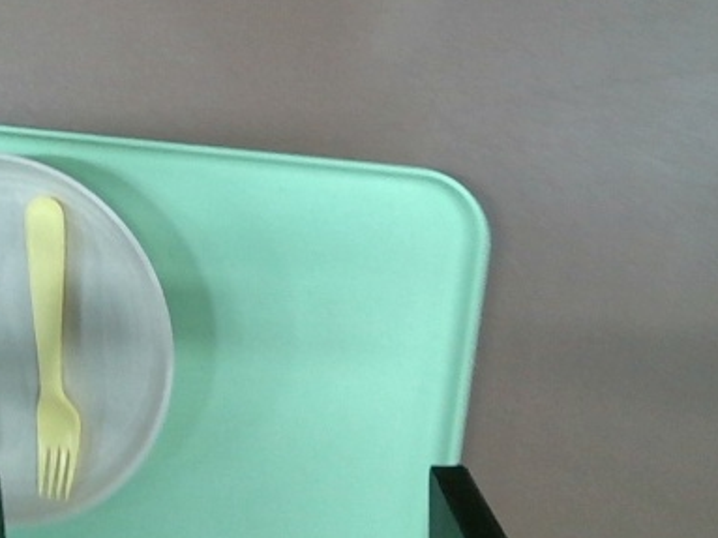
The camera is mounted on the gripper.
To place the fork at column 59, row 420 at the tray at column 325, row 280, the robot would have to move it horizontally to the right in the image.
The vertical direction in the picture that takes the fork at column 59, row 420 to the tray at column 325, row 280 is up.
